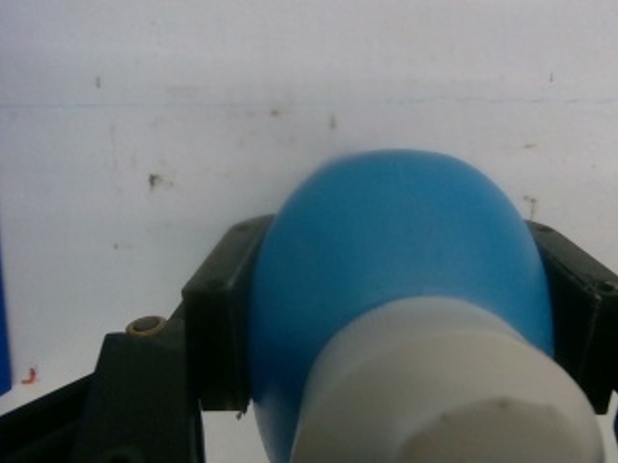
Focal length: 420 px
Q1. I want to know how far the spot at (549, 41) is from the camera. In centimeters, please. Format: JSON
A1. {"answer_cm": 21.8}

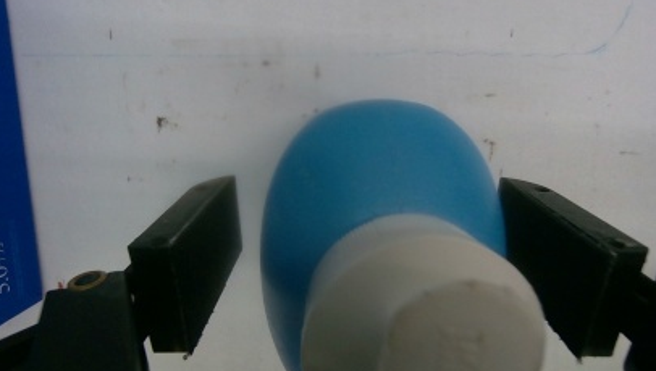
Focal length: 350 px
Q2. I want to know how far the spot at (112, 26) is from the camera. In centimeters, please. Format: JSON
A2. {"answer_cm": 21.0}

